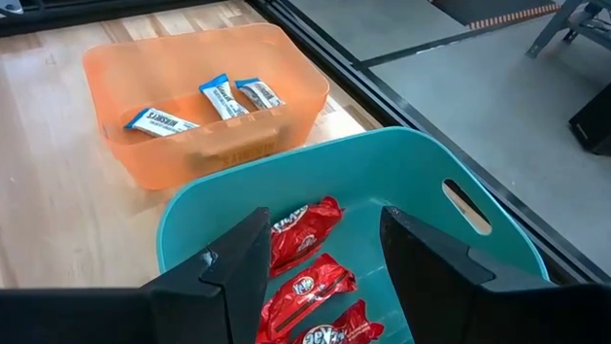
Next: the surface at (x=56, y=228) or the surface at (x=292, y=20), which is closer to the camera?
The surface at (x=56, y=228).
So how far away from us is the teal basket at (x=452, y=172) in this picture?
Approx. 23.4 centimetres.
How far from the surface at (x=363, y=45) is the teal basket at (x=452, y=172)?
Approx. 211.5 centimetres.
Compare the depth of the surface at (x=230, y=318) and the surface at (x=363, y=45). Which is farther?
The surface at (x=363, y=45).
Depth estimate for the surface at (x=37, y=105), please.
Approx. 30.6 centimetres.
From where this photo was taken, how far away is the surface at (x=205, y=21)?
Approx. 44.1 centimetres.
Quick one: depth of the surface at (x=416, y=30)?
Approx. 237.7 centimetres.
